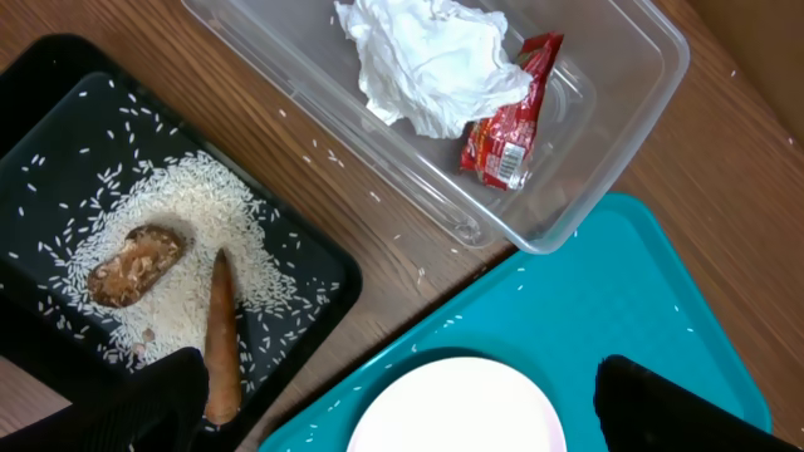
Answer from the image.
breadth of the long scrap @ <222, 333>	22 mm
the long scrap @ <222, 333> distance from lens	294 mm
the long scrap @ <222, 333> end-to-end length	126 mm
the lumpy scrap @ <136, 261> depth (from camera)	279 mm
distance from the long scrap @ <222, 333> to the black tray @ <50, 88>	213 mm
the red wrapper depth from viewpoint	330 mm
